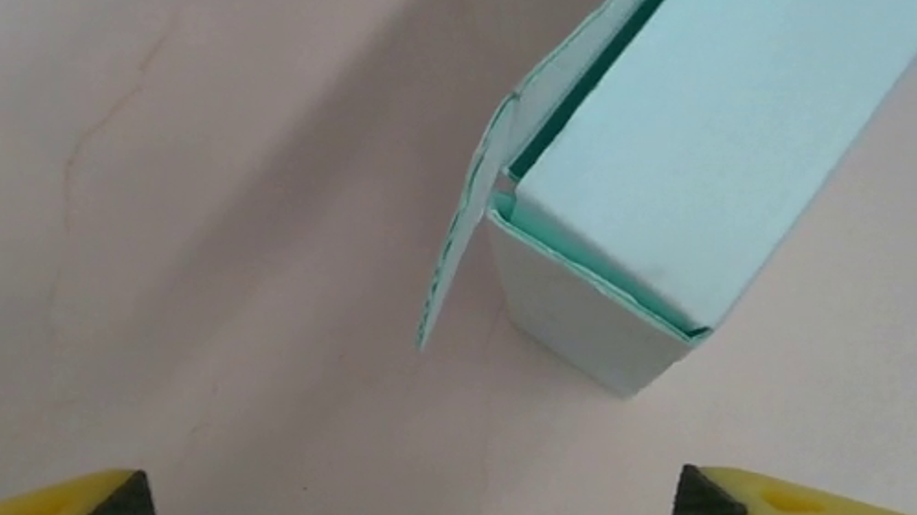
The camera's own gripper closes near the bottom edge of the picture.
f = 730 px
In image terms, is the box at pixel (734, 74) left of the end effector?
no
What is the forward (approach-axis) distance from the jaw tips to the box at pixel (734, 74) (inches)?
2.0 inches or so.
